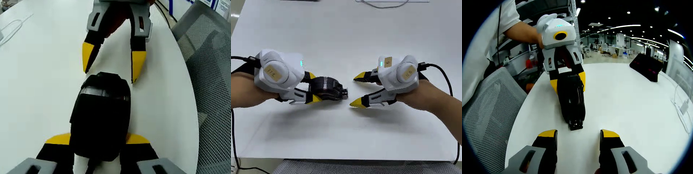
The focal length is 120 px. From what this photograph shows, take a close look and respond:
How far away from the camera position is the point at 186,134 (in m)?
0.158

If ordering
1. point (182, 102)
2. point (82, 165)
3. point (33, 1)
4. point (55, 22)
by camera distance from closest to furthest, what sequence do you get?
point (82, 165)
point (182, 102)
point (55, 22)
point (33, 1)

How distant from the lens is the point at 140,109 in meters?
0.175

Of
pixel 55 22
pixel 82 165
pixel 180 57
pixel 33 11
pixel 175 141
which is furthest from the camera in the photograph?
pixel 33 11

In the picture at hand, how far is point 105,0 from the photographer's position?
14.6 cm

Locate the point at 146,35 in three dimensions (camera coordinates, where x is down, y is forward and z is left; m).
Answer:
(-0.076, 0.158, -0.049)

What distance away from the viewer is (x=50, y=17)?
0.326 meters

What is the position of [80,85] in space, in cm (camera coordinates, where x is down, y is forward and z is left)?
(-0.2, 18.6, 5.9)

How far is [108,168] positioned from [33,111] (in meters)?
0.146

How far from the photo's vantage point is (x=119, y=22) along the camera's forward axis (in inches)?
7.54

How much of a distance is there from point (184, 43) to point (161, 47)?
0.114 meters

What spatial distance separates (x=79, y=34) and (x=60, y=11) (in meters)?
0.239

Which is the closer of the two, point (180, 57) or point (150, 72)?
point (150, 72)

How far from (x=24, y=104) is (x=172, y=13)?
3177 mm

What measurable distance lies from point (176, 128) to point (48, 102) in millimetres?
214

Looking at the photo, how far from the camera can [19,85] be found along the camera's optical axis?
16.9 centimetres

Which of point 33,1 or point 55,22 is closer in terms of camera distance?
point 55,22

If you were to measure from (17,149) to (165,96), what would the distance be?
265 millimetres

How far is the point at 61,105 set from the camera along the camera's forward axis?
0.164 meters

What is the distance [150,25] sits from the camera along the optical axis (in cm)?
15.6

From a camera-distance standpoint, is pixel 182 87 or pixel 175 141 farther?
pixel 182 87

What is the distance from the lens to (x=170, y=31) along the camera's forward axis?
31.8 cm

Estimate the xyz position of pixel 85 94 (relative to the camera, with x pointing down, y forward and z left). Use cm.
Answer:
(0.5, 7.5, 2.0)
